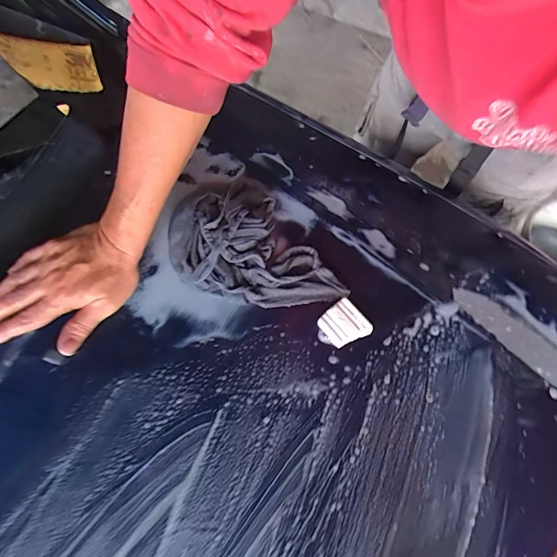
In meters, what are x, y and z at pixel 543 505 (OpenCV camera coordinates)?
(0.313, 0.268, 0.439)

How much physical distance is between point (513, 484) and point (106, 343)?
1.635 feet

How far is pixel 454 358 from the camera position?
0.481m

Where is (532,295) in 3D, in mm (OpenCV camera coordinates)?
(397, 26, 580)

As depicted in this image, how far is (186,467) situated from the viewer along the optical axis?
0.381 m

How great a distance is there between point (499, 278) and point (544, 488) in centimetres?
28.1

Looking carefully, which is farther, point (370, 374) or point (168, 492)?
point (370, 374)

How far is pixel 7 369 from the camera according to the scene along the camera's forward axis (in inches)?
15.37

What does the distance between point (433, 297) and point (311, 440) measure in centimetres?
25.8

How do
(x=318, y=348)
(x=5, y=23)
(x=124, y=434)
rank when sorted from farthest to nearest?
(x=5, y=23) → (x=318, y=348) → (x=124, y=434)

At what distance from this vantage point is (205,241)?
0.434m

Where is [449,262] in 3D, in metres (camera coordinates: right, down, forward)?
(0.255, -0.024, 0.555)

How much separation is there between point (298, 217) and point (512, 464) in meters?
0.404

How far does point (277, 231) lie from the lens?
1.625 ft

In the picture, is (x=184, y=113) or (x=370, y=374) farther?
(x=370, y=374)

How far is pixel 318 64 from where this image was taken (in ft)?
6.971

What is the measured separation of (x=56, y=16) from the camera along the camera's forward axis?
0.552 meters

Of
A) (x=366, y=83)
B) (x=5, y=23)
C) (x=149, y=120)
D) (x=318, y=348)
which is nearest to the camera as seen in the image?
(x=149, y=120)

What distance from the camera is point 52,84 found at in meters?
0.523

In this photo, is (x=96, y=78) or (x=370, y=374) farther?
(x=96, y=78)

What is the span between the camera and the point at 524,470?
44.7 centimetres

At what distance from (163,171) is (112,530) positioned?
352 millimetres
